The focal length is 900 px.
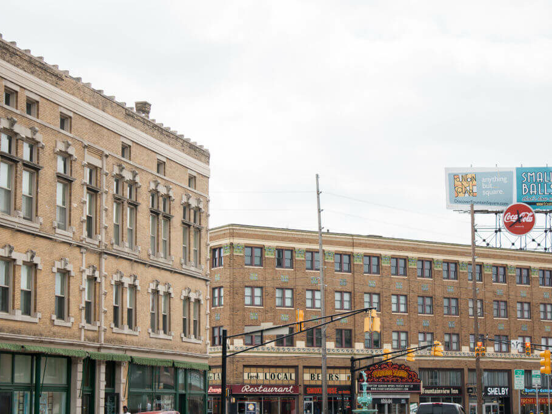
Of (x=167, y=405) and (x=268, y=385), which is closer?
(x=167, y=405)

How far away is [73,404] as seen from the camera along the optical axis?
119ft

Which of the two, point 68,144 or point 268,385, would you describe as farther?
point 268,385

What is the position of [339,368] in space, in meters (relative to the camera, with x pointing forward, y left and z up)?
(79.37, -5.63, -14.33)

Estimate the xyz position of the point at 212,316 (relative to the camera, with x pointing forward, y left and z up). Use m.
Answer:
(76.51, 5.39, -9.38)

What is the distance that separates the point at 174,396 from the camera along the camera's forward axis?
44.2 metres

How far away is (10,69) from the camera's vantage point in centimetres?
3347

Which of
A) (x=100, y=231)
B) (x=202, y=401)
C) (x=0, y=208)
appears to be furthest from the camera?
(x=202, y=401)

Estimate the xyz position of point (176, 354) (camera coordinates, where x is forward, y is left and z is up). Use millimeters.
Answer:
(44328, 4954, -7296)

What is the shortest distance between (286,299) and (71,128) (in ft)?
139

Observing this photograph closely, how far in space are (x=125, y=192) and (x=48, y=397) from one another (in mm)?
10162

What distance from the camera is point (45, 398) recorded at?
3476cm

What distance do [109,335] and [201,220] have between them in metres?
10.8

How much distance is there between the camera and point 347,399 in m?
79.0

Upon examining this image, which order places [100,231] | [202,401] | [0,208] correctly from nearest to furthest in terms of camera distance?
[0,208] < [100,231] < [202,401]

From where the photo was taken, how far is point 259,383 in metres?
75.1

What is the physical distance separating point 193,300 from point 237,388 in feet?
93.7

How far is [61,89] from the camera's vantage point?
36634 millimetres

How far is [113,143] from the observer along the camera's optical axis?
40118mm

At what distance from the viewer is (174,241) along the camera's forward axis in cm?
4483

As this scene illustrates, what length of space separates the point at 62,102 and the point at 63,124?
104cm

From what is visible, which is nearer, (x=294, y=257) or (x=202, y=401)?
(x=202, y=401)

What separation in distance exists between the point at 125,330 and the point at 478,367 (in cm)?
2713
